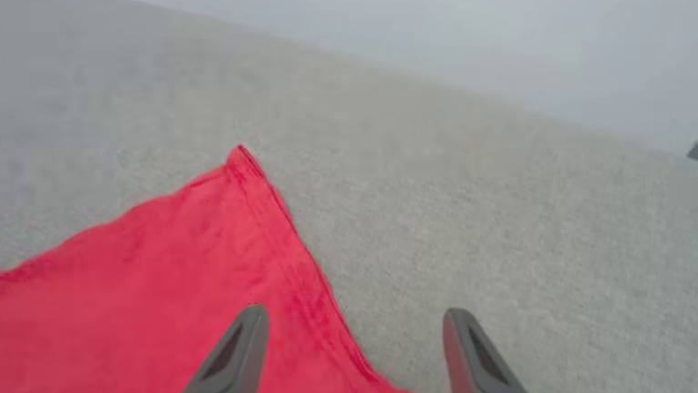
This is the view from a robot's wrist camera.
The z-distance from the camera to the point at x=233, y=210 is 29 centimetres.
Relative to the camera, the point at x=51, y=202 sits at a depth of 31 centimetres.
The distance between the lens and the point at x=537, y=141 is 34 centimetres.
The point at x=608, y=173 is at a depth of 31 centimetres.
